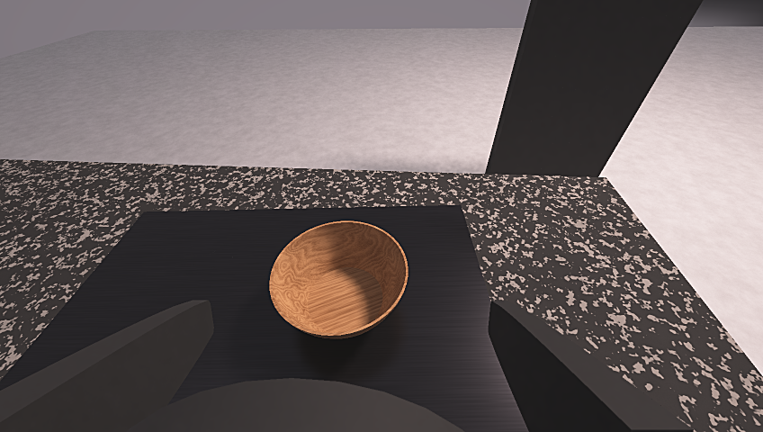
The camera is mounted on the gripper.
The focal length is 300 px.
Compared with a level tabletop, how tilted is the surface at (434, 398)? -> 0°
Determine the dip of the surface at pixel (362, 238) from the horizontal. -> 68°
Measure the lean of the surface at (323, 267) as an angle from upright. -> 30°
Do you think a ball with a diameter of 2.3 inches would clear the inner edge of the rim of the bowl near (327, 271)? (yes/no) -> yes
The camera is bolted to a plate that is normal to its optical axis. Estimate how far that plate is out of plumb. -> 43°
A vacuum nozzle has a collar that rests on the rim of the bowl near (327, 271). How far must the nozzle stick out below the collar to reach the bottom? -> 1.8 inches
